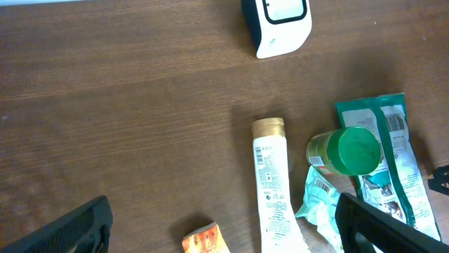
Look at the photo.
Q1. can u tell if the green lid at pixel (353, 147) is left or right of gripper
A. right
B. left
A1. A

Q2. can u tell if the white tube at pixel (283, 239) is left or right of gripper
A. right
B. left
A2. A

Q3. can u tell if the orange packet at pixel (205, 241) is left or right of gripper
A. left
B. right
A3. A

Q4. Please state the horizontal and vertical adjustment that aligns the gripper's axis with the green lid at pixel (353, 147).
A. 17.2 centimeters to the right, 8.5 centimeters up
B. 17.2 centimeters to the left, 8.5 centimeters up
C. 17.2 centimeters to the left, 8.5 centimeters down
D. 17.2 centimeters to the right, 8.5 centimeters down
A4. D

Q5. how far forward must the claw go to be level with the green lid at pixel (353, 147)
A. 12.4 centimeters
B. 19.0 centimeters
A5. B

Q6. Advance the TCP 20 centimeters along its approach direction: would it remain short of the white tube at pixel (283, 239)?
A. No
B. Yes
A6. A

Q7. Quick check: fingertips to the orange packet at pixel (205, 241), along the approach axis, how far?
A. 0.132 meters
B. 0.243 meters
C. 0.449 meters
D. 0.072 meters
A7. A

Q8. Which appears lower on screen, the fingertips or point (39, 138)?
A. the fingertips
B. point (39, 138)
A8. A

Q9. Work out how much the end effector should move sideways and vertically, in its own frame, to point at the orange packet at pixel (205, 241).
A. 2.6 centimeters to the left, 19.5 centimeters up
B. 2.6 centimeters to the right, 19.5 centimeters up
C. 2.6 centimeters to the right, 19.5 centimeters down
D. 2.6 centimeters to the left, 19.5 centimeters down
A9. D

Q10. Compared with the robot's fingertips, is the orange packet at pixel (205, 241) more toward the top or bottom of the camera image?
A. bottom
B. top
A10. A

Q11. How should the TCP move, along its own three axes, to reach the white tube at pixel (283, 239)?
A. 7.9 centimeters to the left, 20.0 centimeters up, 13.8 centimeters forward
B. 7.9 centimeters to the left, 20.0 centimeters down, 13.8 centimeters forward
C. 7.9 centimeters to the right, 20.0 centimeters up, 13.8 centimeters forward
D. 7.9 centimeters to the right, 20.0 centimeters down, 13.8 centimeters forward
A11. D

